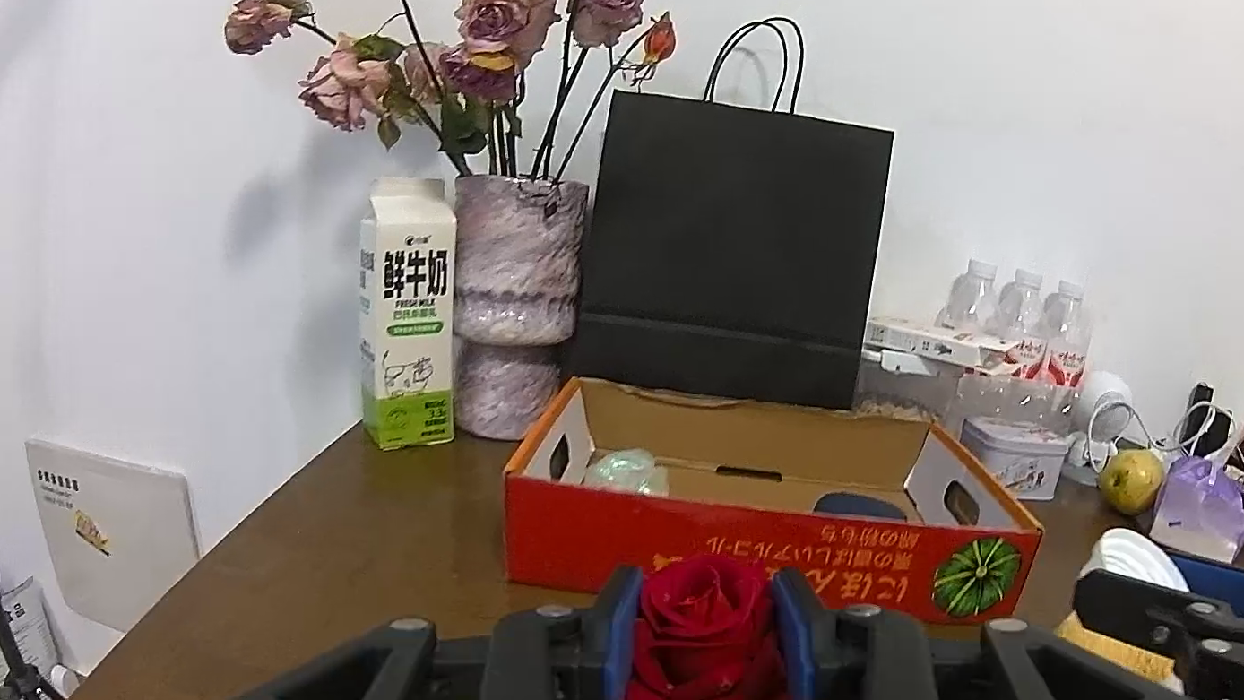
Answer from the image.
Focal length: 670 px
[request] how wide is the black paper bag at (x=733, y=259), more than 0.6 m? (Y/N)
[reply] N
[request] So how far is the black paper bag at (x=733, y=259) from the milk carton at (x=405, y=313)?
[reply] The segment joining the black paper bag at (x=733, y=259) and the milk carton at (x=405, y=313) has a length of 0.289 m.
